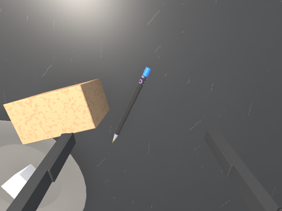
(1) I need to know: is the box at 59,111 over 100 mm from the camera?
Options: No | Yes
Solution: Yes
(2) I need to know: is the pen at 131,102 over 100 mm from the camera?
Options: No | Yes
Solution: Yes
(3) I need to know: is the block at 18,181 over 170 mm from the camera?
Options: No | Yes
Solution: Yes
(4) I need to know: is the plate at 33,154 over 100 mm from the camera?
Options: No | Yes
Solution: Yes
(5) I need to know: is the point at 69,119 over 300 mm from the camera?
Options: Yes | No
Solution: No
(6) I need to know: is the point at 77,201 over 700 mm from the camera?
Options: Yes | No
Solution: No
